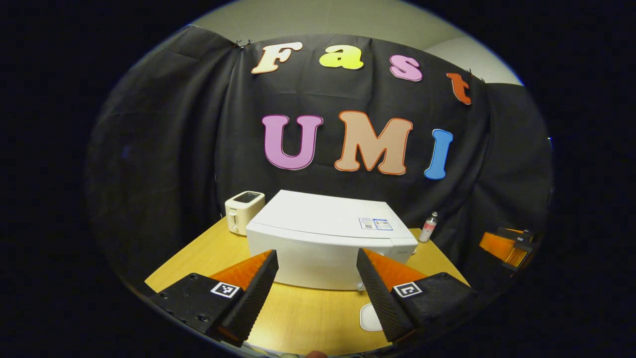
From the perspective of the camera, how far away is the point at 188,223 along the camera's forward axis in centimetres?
57.1

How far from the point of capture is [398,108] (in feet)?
1.89

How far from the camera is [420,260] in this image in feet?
1.55

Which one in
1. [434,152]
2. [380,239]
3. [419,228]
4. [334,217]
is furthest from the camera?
[419,228]

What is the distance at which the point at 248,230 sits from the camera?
11.79 inches

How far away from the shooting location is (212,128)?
682mm

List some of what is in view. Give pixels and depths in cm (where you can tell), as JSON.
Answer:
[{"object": "table", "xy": [198, 253], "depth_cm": 40.3}, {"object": "microwave", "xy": [328, 233], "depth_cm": 31.7}, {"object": "plate", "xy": [367, 318]}, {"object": "bottle", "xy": [428, 227], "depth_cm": 55.2}, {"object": "toaster", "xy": [243, 204], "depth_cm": 58.0}]

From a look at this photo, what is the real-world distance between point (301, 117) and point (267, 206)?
49.2 cm

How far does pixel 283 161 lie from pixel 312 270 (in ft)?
1.86

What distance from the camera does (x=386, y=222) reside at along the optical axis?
1.227 ft

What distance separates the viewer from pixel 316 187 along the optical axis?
2.415 feet

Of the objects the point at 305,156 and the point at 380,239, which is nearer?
the point at 380,239

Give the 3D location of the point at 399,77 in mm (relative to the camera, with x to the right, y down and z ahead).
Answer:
(399, -573, 525)

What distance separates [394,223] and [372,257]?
0.969 feet

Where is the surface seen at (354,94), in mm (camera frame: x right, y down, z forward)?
(168, -454, 608)

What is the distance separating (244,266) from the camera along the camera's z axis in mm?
100

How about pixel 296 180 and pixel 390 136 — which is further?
pixel 296 180

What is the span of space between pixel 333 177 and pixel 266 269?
0.63 m
